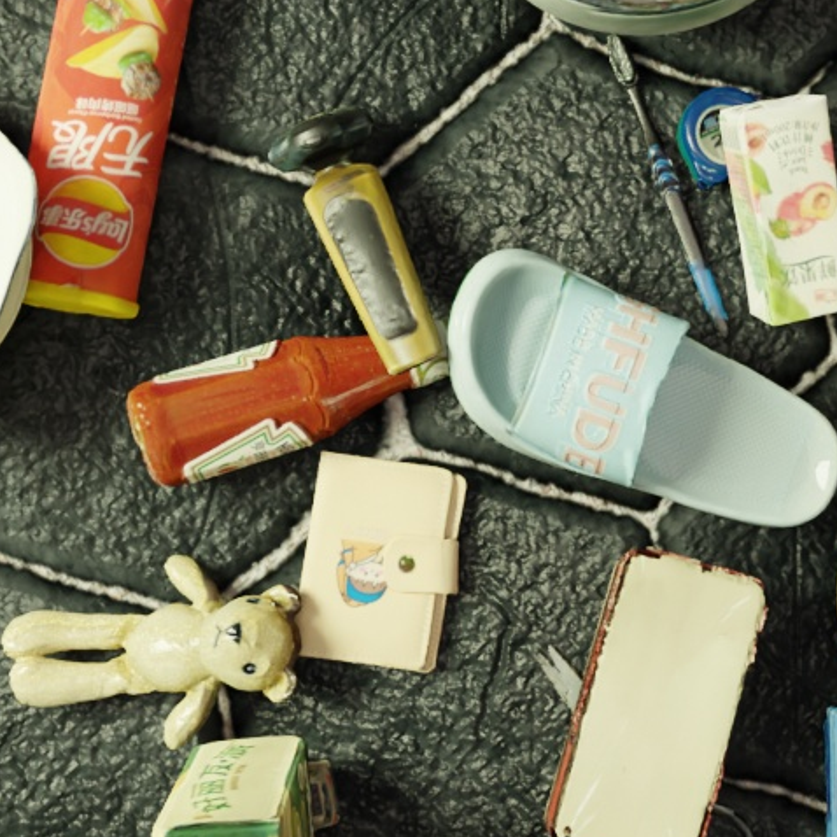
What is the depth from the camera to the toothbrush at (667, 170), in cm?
92.9
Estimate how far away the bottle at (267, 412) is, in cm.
88.4
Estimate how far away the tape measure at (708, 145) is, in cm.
92.8
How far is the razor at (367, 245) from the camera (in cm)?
86.8
